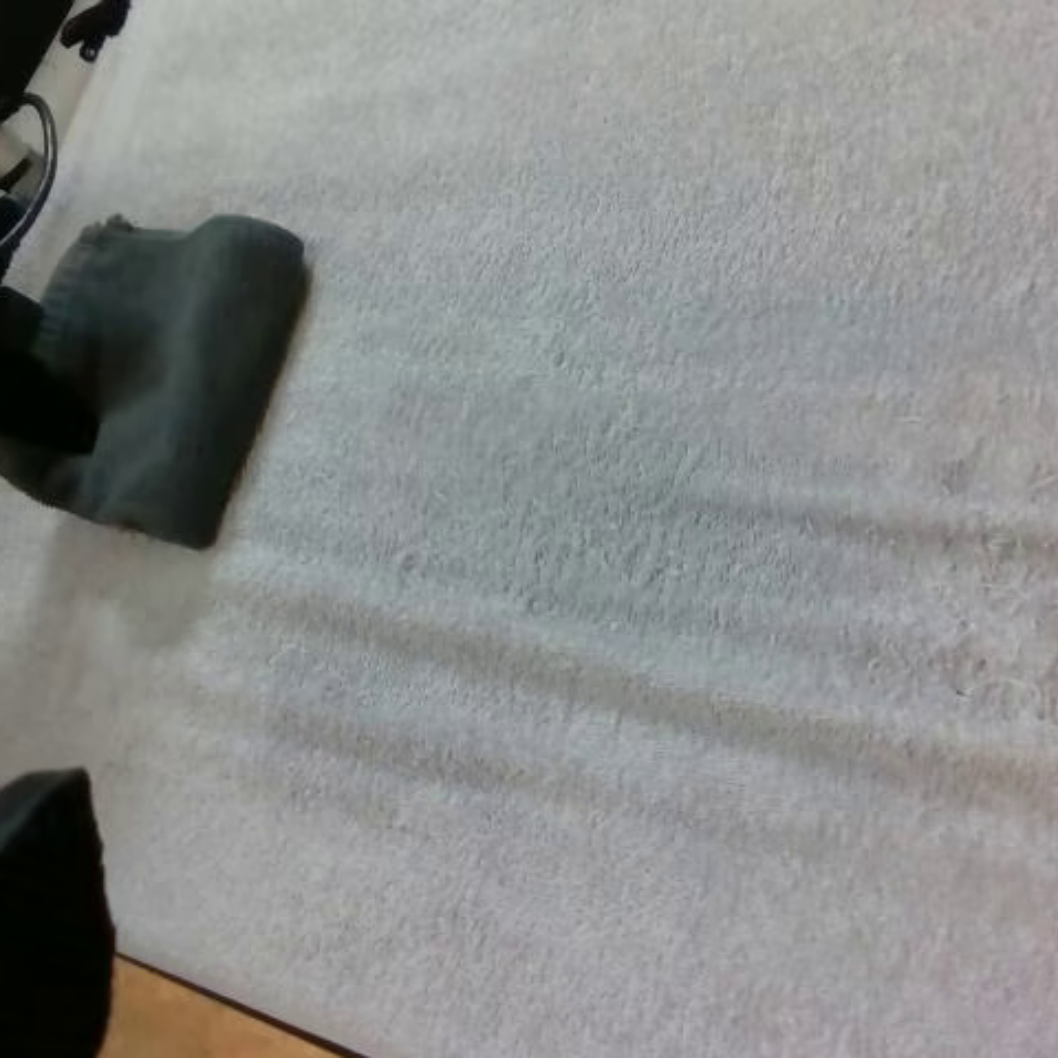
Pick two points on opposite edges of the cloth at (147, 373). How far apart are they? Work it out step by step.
Real size: about 14.0 cm
Edge pixels: (95, 518), (203, 222)
Size in the image = sqrt((203 - 95)^2 + (518 - 222)^2) = 315 px
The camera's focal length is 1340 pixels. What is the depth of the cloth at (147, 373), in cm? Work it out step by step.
Distance from the camera = focal length * real size / size in the image = 1340 * 14.0 / 315 = 59.6 cm
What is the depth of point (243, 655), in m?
0.536
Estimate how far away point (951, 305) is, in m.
0.406
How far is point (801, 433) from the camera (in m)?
0.421
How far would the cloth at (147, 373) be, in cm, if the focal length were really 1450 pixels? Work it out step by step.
Distance from the camera = focal length * real size / size in the image = 1450 * 14.0 / 315 = 64.4 cm
